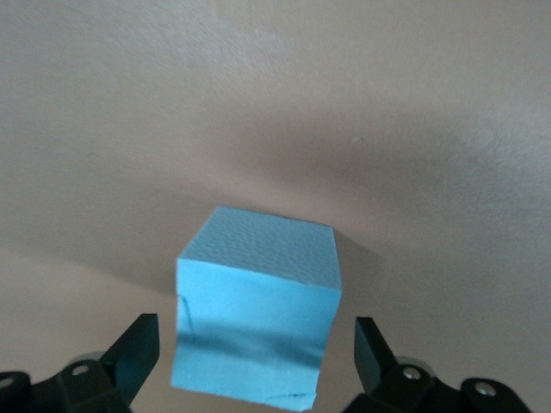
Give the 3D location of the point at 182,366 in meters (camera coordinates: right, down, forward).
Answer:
(-0.038, 0.062, 0.132)

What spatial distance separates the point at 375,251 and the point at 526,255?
0.071 metres

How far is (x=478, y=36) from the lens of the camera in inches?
5.22

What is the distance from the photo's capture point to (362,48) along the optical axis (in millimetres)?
137

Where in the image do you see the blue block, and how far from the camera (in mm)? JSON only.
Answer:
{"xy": [258, 310], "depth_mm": 123}

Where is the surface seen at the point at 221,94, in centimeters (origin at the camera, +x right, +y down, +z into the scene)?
(-2.5, -5.1, 14.7)

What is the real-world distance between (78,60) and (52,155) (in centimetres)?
4.7

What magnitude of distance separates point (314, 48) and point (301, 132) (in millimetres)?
35

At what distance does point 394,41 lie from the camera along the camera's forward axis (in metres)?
0.135

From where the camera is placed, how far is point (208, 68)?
144 millimetres

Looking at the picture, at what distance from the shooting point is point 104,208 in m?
0.168

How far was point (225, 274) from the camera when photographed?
120 mm

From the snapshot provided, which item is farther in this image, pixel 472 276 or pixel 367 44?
pixel 472 276

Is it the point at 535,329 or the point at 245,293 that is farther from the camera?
the point at 535,329

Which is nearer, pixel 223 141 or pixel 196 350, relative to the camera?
pixel 196 350

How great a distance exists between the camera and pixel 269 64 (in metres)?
0.142

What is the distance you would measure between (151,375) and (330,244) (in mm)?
141

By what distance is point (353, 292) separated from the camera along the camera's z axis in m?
0.171
